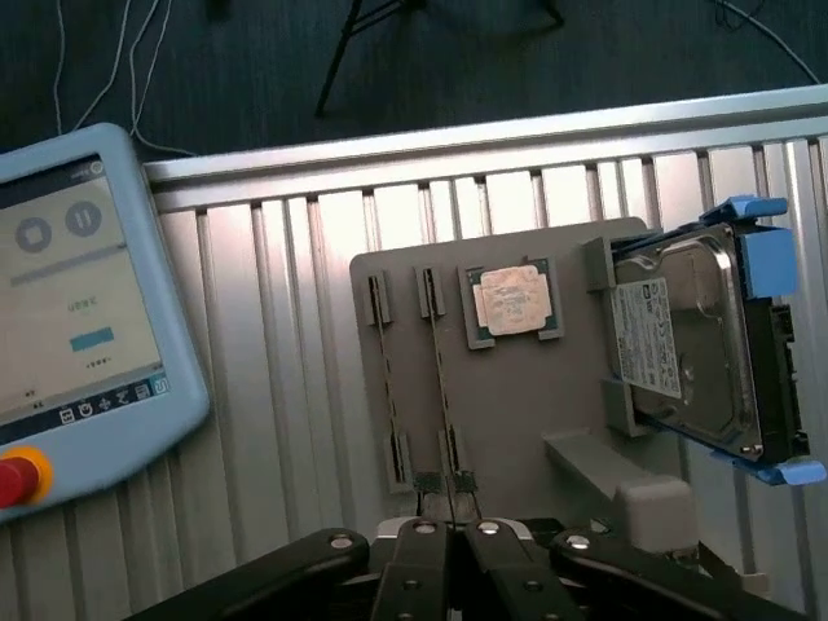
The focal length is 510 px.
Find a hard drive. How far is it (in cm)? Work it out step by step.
Pixel: (703, 335)
Edge pixels: (696, 223), (716, 449)
Apparent span = √((716 - 696)² + (449 - 223)²) = 227 px
Actual span ≈ 10.4 cm
Distance from the camera = focal length · actual span / apparent span = 510 · 10.4 / 227 = 23.4 cm
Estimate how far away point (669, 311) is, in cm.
25.4
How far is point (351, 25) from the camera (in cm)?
103.3
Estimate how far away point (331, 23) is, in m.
1.192
